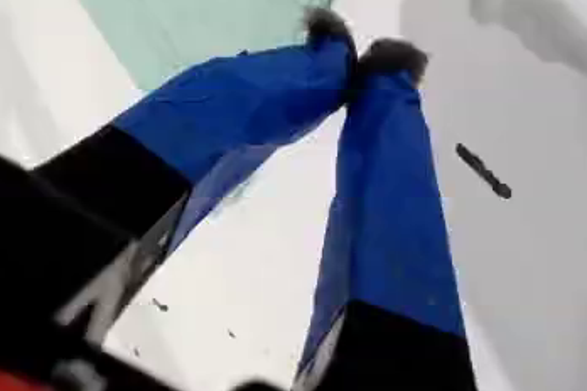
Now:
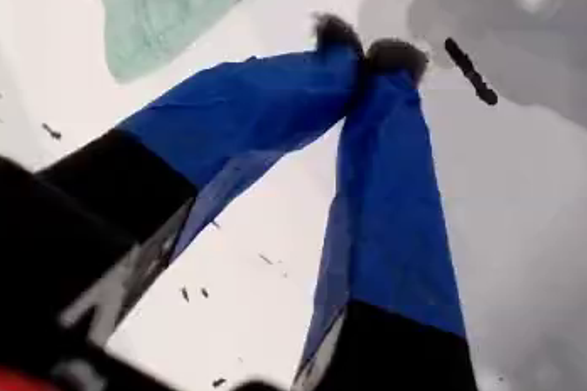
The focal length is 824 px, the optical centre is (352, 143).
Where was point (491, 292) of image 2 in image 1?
[535, 387]
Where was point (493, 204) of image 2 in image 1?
[517, 295]
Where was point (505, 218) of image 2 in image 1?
[531, 306]
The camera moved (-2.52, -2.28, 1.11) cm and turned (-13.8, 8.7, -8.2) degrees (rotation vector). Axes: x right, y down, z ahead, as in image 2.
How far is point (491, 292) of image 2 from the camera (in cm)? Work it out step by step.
Same point in image 1: (535, 387)
Lens distortion: small
Corrected for the turn = (535, 387) rotated by (13.8, -8.7, 8.2) degrees = (381, 193)
Shift in x = 381 − 491 = -110 px
Pixels from centre = 381 − 352 = 29 px
Depth = (focal length × move right − pixels from centre × move ahead) ÷ shift = (824 × (-2.52) − 29 × 1.11) ÷ (-110) = (-2076.48 − 32.19) ÷ (-110) = -2108.67 ÷ (-110) = 19.2 cm
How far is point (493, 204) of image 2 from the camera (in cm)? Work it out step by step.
Same point in image 1: (517, 295)
Lens distortion: small
Corrected for the turn = (517, 295) rotated by (13.8, -8.7, 8.2) degrees = (379, 107)
Shift in x = 379 − 493 = -114 px
Pixels from centre = 379 − 352 = 27 px
Depth = (focal length × move right − pixels from centre × move ahead) ÷ shift = (824 × (-2.52) − 27 × 1.11) ÷ (-114) = (-2076.48 − 29.97) ÷ (-114) = -2106.45 ÷ (-114) = 18.5 cm
